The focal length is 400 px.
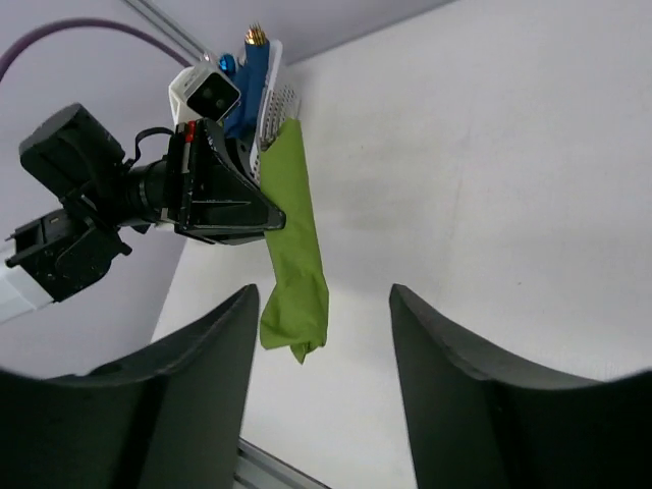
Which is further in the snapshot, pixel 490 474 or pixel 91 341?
pixel 91 341

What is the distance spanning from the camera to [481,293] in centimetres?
42.3

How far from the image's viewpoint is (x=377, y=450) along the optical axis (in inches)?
16.99

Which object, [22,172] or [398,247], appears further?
[22,172]

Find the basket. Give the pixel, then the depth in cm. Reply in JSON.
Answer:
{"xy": [277, 92], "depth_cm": 68.6}

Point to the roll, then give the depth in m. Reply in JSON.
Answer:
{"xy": [293, 234], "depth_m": 0.299}

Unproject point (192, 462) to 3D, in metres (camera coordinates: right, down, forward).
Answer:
(-0.027, 0.043, 0.080)

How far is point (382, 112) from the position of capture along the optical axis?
0.623m

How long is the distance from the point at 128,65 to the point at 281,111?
0.371 meters

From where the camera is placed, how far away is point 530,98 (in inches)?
18.62

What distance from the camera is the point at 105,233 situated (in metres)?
0.351

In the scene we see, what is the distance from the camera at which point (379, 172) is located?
581 mm

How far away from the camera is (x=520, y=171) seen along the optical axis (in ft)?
1.466

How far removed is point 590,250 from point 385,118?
353 mm

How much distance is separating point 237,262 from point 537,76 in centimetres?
53.3

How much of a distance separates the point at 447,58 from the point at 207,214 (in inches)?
17.81

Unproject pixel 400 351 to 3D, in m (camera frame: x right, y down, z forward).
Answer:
(0.025, 0.034, 0.133)

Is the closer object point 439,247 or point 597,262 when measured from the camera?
point 597,262

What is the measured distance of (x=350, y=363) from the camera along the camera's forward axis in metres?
0.492
